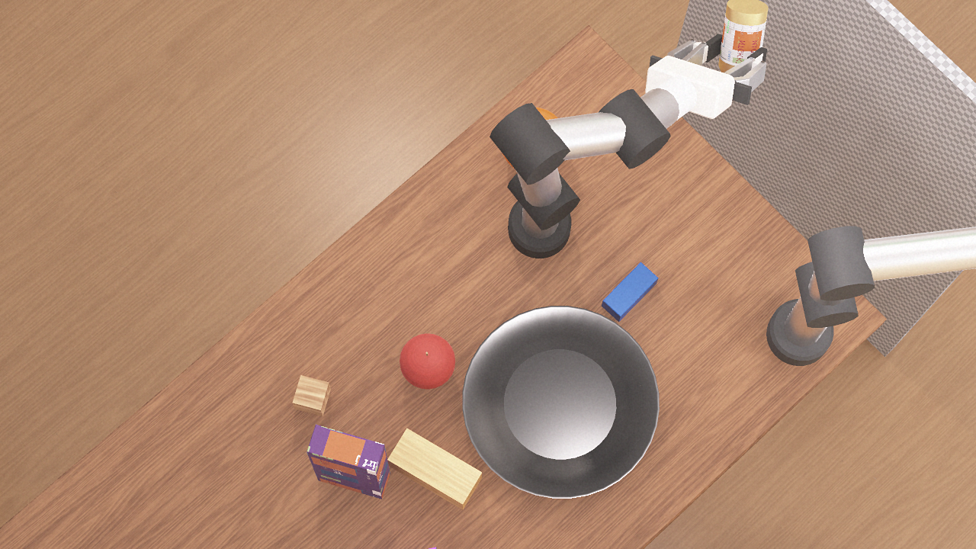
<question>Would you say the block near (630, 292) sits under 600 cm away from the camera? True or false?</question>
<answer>True</answer>
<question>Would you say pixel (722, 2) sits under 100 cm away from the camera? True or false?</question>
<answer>False</answer>
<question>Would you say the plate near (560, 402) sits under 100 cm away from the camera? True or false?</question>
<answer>False</answer>
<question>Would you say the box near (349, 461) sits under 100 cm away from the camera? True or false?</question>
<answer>False</answer>
